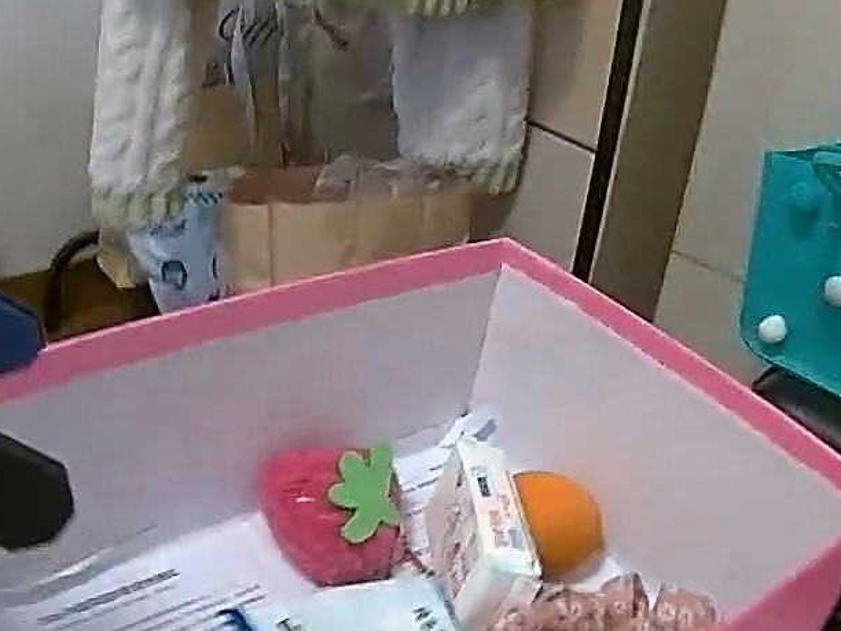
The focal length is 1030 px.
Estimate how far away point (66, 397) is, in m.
0.343
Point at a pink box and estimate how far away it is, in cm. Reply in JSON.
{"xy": [719, 498], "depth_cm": 37.4}
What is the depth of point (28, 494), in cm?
17.0
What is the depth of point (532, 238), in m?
1.427
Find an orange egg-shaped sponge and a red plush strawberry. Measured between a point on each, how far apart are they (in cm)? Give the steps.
Orange egg-shaped sponge: at (558, 510), depth ≈ 41.1 cm
Red plush strawberry: at (330, 503), depth ≈ 39.9 cm
Gap across the image ≈ 9.3 cm
Depth gap = 41.1 − 39.9 = 1.2 cm
Total distance = √(gap across the image² + depth gap²) = √(9.3² + 1.2²) = 9.4 cm
